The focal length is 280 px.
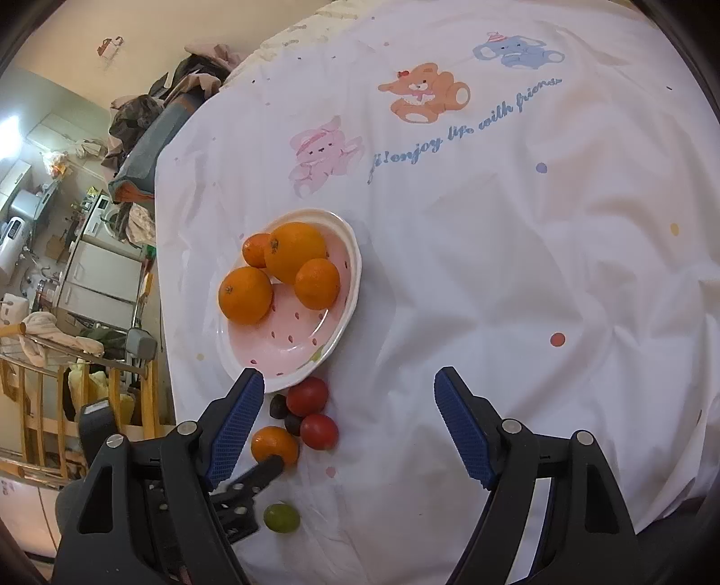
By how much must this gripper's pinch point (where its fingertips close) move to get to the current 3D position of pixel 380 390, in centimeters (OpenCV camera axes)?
(2.3, 3.3, 7.4)

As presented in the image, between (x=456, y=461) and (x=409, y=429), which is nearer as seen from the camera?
(x=456, y=461)

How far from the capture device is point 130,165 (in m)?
0.40

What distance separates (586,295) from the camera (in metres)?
0.13

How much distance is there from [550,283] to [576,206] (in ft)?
0.24

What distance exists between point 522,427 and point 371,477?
0.14 m

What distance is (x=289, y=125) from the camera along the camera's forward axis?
1.289ft

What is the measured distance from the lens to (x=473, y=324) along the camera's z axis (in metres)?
0.18

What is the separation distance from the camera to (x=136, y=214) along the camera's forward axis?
2.192 feet

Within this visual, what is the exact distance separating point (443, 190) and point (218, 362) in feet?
1.00

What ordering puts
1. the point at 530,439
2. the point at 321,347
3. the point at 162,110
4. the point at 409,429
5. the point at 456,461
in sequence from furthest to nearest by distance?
the point at 162,110
the point at 321,347
the point at 409,429
the point at 456,461
the point at 530,439

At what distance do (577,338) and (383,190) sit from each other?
8.11 inches

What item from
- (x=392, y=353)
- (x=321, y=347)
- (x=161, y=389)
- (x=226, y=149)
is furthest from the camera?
(x=161, y=389)

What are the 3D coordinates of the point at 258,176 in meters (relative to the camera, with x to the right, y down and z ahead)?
(-0.141, -0.191, 0.386)

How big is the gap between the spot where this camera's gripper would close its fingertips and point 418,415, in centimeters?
7.9

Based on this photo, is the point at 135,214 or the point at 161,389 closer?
the point at 135,214

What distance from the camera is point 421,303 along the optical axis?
202 mm

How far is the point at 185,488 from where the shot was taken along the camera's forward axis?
0.05 m

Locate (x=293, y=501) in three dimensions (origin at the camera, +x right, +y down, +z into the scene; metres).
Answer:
(-0.051, 0.185, 0.201)

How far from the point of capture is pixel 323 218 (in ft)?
0.90

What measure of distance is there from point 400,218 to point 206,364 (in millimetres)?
281

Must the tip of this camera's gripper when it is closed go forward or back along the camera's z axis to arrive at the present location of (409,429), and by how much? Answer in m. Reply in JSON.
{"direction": "forward", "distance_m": 0.046}

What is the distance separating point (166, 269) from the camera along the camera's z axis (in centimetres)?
42.7

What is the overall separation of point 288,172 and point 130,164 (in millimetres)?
393

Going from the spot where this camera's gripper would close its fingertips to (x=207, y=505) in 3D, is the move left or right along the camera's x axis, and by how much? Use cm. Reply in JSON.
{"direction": "left", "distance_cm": 3.4}

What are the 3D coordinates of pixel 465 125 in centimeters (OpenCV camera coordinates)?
(11.9, -18.0, 22.6)
